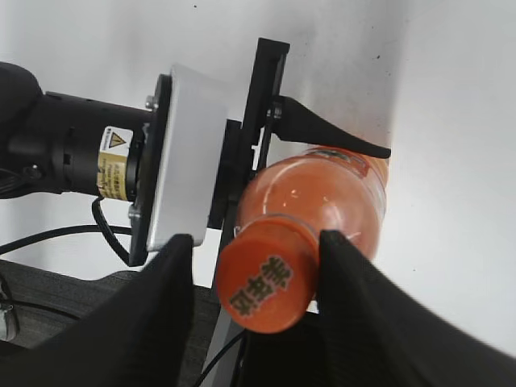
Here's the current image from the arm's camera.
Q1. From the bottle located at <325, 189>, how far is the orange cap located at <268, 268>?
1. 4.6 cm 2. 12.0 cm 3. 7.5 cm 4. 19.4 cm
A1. 1.

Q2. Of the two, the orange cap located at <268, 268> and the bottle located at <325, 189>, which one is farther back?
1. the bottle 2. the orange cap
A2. 1.

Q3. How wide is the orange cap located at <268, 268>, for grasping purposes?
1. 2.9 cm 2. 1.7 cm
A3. 1.

